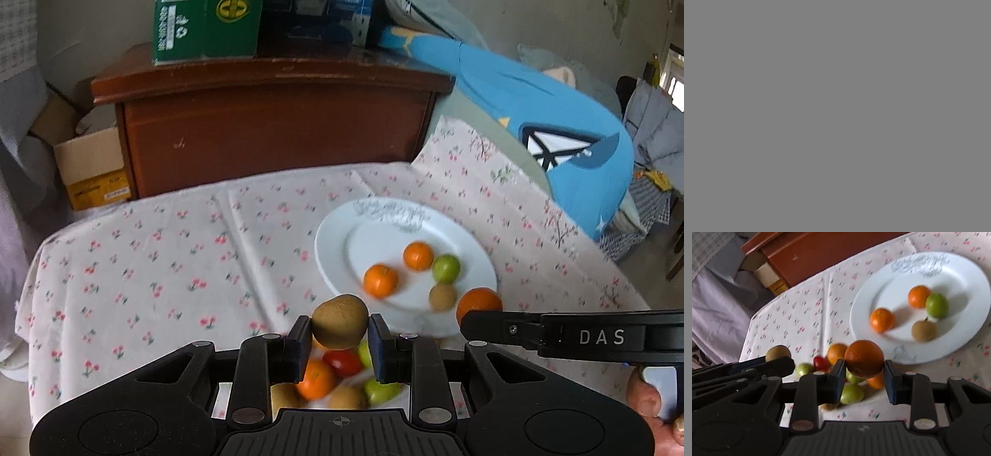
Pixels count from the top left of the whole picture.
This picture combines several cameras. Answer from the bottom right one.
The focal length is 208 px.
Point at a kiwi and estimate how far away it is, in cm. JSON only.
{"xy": [924, 331], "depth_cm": 22.8}
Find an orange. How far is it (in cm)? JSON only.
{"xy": [864, 361], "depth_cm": 14.0}
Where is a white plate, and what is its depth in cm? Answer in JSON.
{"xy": [969, 273], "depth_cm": 26.8}
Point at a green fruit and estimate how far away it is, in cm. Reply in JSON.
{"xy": [937, 306], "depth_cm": 23.6}
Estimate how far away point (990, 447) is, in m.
0.041
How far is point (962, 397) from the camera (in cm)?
6.9
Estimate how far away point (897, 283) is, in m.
0.332
